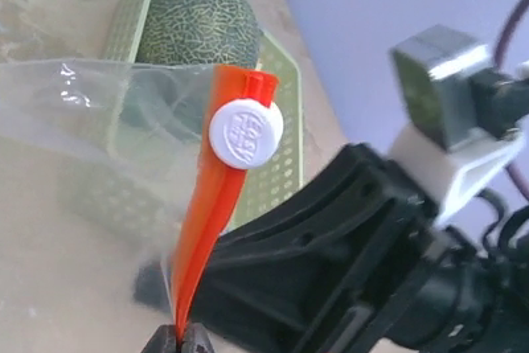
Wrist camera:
Seen from the camera, the netted grey-green melon at 200,21 lies at a depth of 431 mm.
To line the gripper up with the netted grey-green melon at 200,21, it needs to move 3 mm to the right.
